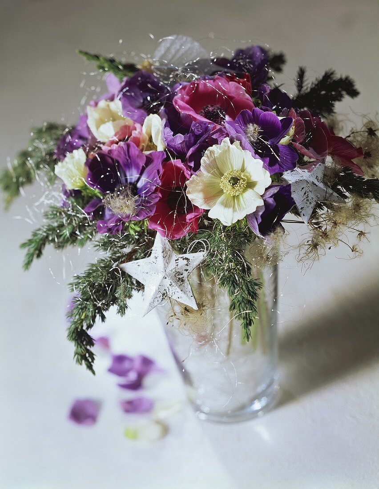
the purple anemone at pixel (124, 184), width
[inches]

3.3 in

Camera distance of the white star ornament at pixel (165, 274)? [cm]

62.8 cm

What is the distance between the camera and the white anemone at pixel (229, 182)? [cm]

59.1 cm

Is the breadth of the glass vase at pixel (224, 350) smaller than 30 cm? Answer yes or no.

yes

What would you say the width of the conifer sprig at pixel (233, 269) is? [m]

0.037 m

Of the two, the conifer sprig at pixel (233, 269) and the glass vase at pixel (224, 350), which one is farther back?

the glass vase

